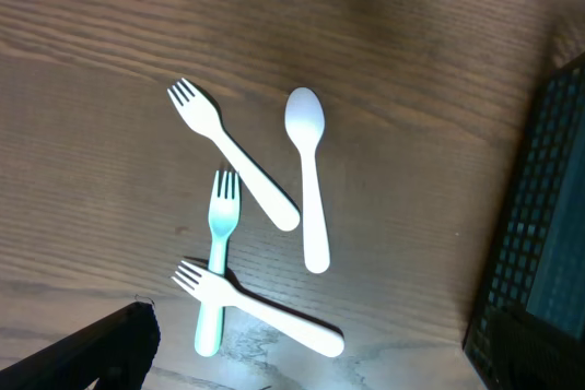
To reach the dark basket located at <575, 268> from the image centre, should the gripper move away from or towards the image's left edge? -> Away from
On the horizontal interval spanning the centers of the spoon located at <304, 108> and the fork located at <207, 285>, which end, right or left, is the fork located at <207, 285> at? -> Left
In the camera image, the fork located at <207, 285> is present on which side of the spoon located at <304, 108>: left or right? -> Left
